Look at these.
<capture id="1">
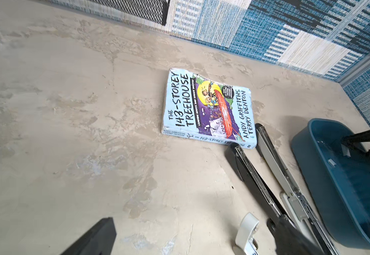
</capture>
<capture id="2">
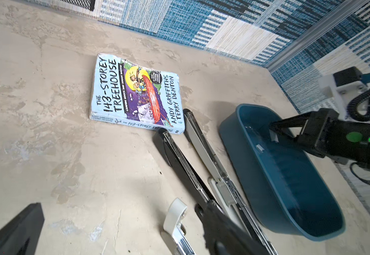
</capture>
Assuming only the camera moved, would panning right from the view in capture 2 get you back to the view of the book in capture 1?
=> No
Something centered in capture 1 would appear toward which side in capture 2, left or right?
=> Left
